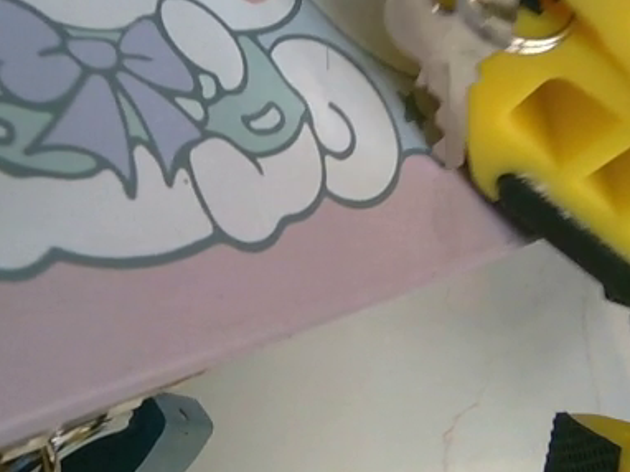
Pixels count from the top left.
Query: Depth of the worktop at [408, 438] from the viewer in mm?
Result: Estimated at 183mm.
